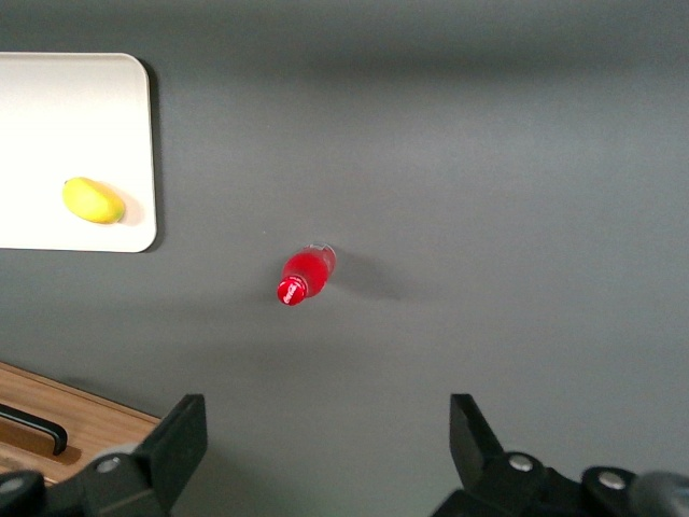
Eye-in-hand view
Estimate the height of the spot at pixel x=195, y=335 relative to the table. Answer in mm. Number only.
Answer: 0
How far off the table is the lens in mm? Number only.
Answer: 572
